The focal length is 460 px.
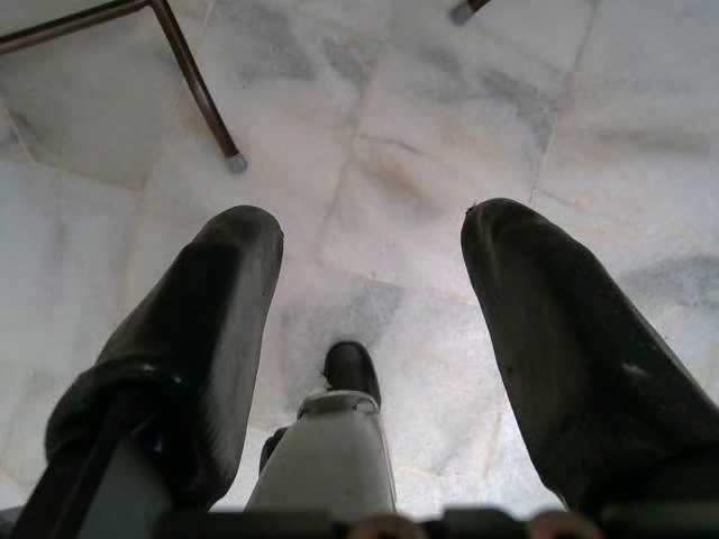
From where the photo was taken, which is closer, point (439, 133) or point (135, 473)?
point (135, 473)

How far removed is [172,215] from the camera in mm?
653

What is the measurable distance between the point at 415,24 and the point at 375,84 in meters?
0.12

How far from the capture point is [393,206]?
0.66 m

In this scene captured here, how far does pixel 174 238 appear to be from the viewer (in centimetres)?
65.0

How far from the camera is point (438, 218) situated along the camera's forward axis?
65.8 cm

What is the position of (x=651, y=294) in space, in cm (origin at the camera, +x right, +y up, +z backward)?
(43.9, -4.5, -66.3)

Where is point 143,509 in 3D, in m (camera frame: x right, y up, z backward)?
(-0.030, -0.035, -0.063)

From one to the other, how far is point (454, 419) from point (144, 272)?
0.49 meters

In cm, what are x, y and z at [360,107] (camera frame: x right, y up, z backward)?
(0.6, 23.5, -67.3)

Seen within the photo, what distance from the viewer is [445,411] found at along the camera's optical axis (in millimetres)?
631

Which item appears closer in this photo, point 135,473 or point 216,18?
point 135,473

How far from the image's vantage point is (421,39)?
68.5cm

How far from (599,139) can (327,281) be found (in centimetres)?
46.3

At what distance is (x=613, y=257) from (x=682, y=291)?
0.12 meters

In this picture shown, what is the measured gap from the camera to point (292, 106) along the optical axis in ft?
2.21

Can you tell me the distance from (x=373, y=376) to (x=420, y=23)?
535 mm

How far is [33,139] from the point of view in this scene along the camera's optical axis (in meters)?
0.67

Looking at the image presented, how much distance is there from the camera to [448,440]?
24.71 inches

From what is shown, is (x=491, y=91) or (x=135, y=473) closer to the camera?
(x=135, y=473)

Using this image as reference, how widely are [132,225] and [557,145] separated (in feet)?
2.10
